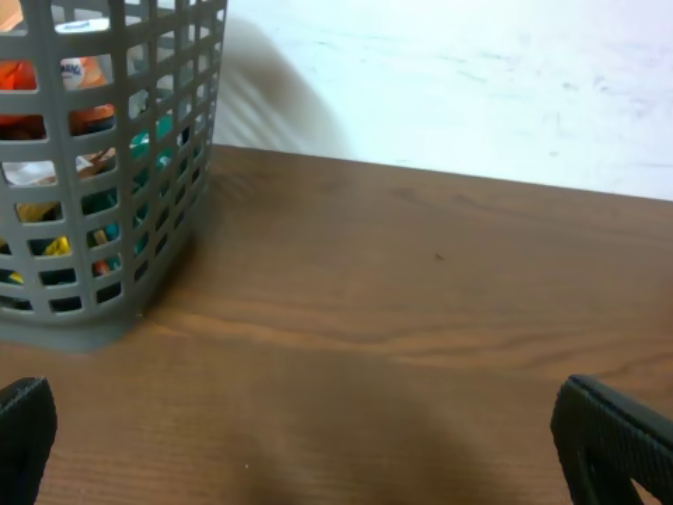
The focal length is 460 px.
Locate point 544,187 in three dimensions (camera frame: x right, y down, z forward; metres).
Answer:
(0.281, -0.088, 0.632)

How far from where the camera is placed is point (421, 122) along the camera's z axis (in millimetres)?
592

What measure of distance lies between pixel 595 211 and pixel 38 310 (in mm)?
607

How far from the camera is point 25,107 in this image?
182mm

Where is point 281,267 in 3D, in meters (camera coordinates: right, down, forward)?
(-0.050, 0.013, 0.404)

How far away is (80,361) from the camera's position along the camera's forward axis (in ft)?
0.95

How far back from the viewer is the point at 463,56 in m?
0.55

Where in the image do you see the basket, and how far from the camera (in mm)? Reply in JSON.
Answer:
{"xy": [31, 211], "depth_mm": 227}

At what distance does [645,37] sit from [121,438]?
2.136 ft

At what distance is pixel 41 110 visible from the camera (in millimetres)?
184

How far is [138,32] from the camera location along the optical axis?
8.42 inches

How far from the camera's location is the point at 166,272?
1.207 feet

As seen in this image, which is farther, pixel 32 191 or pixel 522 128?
pixel 522 128

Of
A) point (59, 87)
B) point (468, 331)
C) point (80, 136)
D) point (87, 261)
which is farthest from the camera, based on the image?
point (468, 331)

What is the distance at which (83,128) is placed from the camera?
0.692ft

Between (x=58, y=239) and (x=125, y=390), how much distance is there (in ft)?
0.34

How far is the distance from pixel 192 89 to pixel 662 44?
21.05 inches

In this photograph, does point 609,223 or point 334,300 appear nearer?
point 334,300
